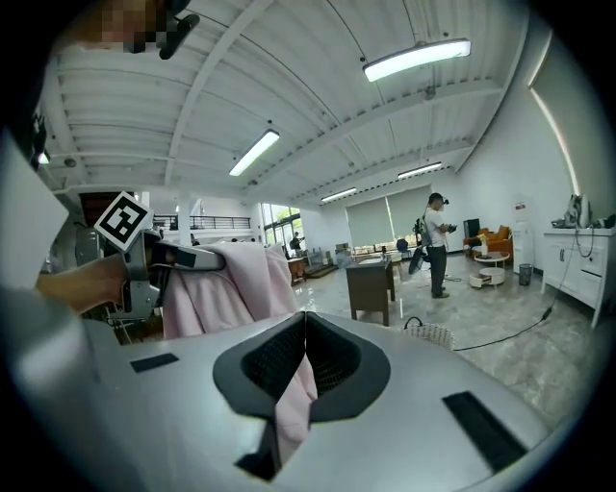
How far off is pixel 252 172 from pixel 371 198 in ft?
12.381

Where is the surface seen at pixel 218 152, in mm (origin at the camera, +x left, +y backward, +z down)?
(1514, -2015, -1574)

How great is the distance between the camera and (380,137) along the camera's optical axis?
2255mm

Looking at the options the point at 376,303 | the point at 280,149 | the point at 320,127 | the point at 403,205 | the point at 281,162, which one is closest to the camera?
the point at 376,303

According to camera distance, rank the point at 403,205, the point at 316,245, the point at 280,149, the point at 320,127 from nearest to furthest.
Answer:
the point at 320,127 → the point at 280,149 → the point at 403,205 → the point at 316,245

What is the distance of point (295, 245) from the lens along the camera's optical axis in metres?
5.014

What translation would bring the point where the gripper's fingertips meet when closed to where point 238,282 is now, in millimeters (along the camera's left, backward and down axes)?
(97, -95, 5)

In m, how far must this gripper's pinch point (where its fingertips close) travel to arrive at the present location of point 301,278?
4.756

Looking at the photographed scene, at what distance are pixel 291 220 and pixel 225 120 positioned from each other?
375.8 cm

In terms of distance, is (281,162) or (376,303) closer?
(376,303)

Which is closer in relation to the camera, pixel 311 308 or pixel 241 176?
pixel 311 308

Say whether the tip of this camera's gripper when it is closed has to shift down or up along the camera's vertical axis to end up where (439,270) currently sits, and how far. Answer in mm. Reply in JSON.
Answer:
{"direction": "down", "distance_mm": 338}

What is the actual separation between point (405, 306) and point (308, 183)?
371.6 cm

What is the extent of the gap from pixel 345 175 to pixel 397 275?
301.5 cm

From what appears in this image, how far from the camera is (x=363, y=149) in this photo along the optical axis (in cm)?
262.8

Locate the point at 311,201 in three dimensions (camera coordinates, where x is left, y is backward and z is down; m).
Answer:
(-0.128, -4.991, -1.514)

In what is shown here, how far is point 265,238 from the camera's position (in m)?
5.441

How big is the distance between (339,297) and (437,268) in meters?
1.797

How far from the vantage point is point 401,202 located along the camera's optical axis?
4.167 meters

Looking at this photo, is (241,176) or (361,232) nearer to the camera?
(241,176)

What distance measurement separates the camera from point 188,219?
7.956ft

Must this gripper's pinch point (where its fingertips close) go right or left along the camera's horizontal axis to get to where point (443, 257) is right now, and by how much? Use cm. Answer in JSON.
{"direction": "right", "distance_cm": 199.8}

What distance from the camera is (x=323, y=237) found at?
5.277 m

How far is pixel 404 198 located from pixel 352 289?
160.91 inches

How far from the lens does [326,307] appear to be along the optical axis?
2410mm

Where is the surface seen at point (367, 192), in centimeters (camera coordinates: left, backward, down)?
(-204.0, -463.9, -177.6)

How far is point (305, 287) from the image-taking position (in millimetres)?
3896
